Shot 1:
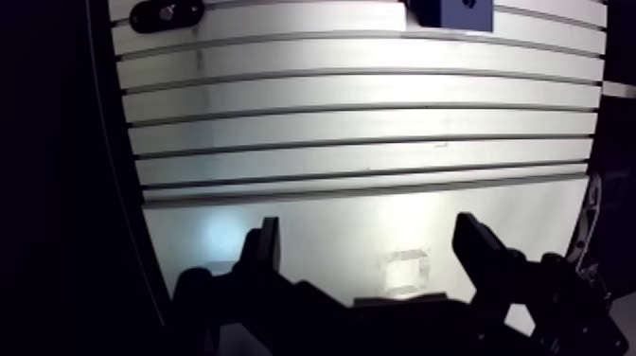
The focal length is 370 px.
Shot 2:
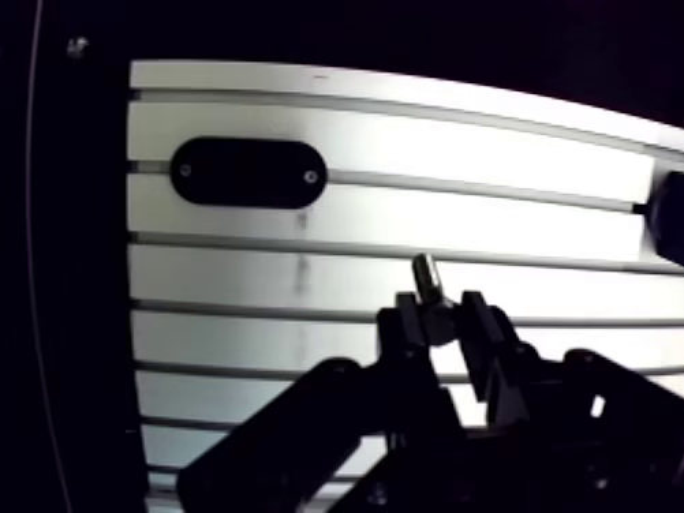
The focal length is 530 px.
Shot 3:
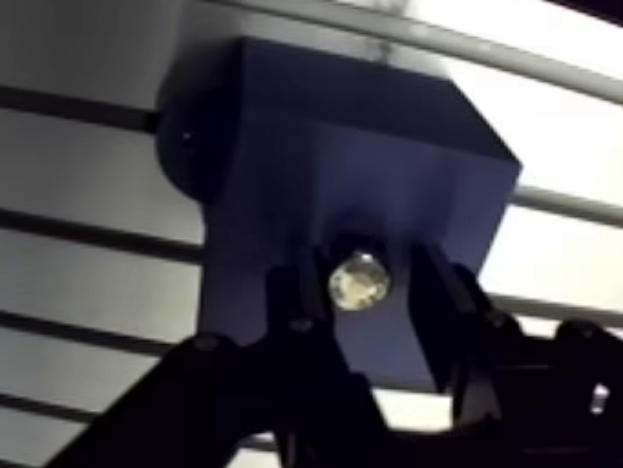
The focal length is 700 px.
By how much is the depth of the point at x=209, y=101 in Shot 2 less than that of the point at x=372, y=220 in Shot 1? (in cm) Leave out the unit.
21.3
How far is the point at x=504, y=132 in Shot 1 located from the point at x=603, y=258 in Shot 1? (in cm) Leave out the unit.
238.9
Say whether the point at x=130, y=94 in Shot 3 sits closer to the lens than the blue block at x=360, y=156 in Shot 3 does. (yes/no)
No.
